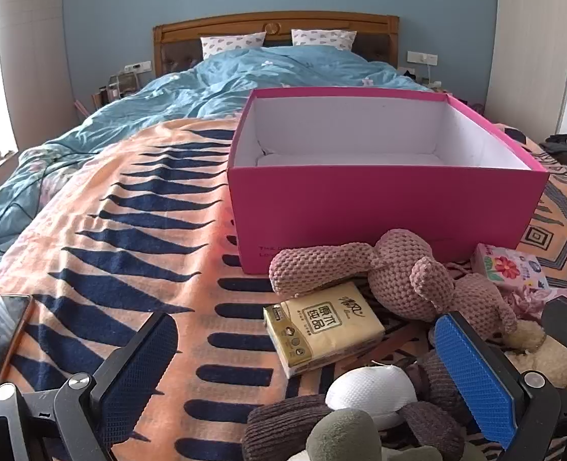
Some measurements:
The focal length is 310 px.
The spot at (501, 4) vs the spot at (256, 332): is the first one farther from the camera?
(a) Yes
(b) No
a
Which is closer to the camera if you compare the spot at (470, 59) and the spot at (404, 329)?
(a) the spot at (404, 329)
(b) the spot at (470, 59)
a
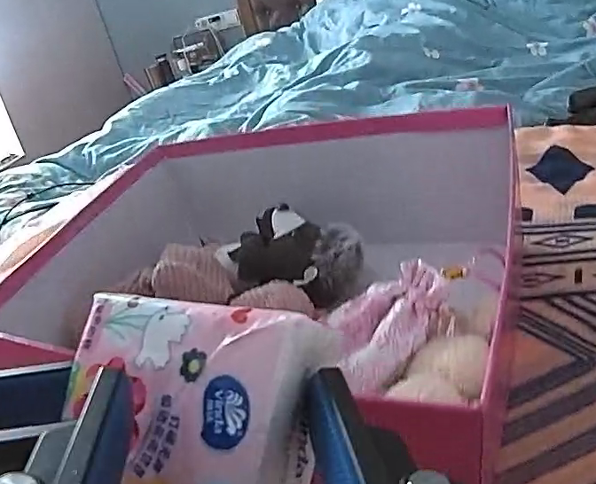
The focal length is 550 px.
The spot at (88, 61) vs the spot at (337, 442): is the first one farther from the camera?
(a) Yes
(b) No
a
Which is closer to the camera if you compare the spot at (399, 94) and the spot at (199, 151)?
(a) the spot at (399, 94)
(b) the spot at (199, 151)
b
